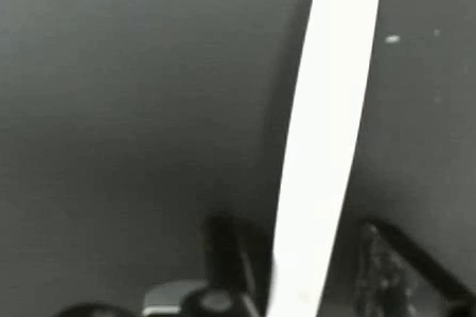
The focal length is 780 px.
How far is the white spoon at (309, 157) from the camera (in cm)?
15.8
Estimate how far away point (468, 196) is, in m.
0.169
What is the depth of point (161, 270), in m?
0.179
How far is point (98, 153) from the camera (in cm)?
17.2
